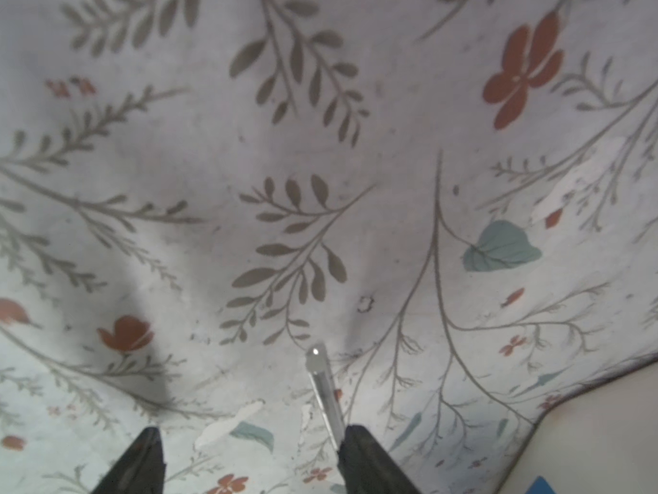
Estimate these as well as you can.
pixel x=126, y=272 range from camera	6.2 cm.
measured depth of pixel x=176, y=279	6.9 cm.
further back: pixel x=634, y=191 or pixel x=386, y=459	Pixel x=634, y=191.
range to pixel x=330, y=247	8.4 cm.
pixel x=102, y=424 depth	8.2 cm.
